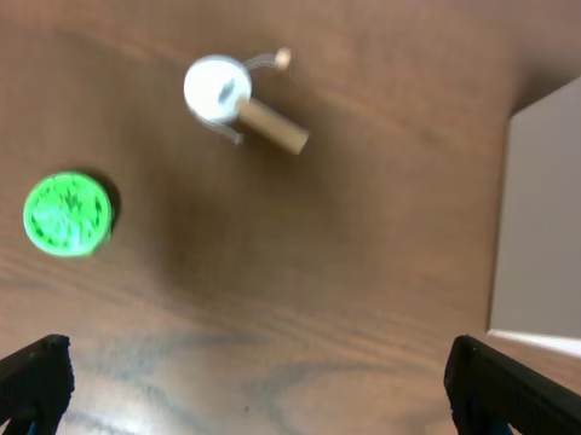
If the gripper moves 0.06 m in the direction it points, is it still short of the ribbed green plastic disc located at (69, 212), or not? yep
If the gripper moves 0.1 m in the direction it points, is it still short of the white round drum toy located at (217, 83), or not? yep
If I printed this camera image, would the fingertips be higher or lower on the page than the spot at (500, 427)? higher
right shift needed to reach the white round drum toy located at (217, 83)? nope
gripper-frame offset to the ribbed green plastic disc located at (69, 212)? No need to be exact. left by 0.11 m, down by 0.03 m, forward by 0.15 m
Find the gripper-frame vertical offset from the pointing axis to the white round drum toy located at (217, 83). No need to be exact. up by 0.03 m
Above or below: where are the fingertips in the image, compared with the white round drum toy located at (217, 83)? below
